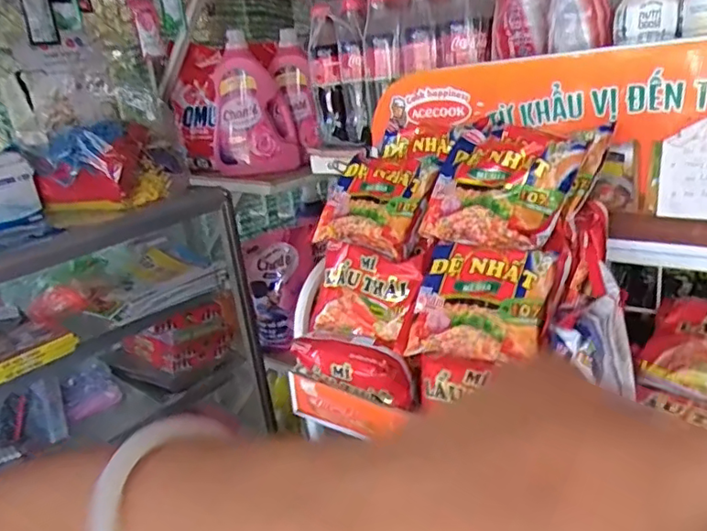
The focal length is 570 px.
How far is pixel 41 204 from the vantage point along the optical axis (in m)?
1.247

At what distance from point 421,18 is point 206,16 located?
4.397ft

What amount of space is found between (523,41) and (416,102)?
0.436ft

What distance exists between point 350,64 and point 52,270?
2.406 feet

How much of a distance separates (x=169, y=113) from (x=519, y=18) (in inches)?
49.81

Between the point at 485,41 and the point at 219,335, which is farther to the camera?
the point at 219,335

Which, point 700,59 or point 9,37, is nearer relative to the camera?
point 700,59

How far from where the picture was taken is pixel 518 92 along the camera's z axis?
0.593 meters

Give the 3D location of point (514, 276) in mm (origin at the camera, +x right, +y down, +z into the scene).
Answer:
(137, 9, 488)

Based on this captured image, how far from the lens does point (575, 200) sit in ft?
1.698

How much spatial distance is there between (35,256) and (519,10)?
92.9cm

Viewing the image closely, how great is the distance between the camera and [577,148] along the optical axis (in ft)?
1.650

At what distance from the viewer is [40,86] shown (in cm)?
123.4

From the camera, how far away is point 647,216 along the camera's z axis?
0.546 metres

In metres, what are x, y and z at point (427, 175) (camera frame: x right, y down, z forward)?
(0.075, -0.092, 0.583)

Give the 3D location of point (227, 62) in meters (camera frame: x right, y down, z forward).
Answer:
(-0.332, -0.535, 1.510)

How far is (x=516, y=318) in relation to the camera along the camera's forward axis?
0.470 metres

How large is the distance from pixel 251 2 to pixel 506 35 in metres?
1.535

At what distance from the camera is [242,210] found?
2399 millimetres

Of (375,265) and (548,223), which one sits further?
(375,265)

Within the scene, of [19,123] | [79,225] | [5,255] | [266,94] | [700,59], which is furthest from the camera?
[266,94]

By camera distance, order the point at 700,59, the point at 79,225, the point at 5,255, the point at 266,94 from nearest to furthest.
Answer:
the point at 700,59, the point at 5,255, the point at 79,225, the point at 266,94

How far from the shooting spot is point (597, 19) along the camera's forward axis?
57.1 cm
